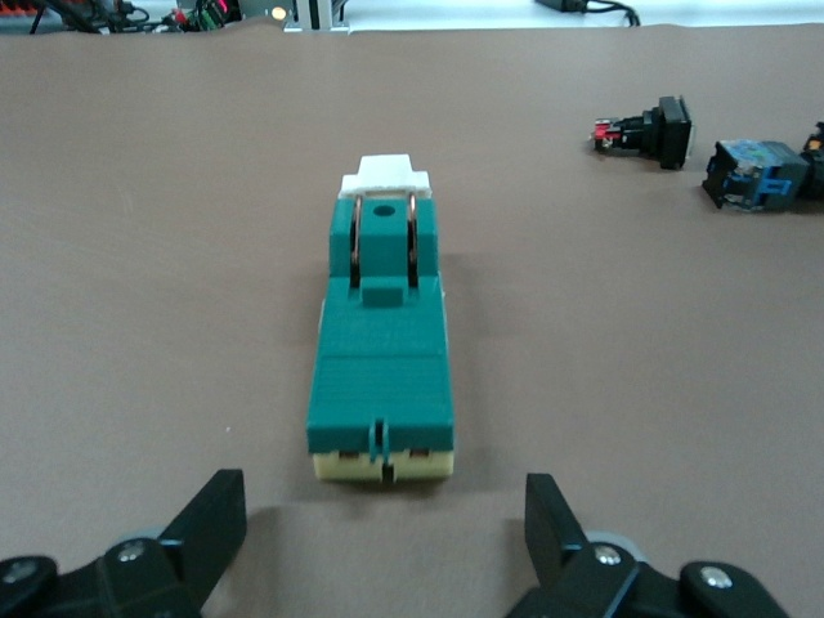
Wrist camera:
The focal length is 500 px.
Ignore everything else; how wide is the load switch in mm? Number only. 43
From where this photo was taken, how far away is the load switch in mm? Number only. 162
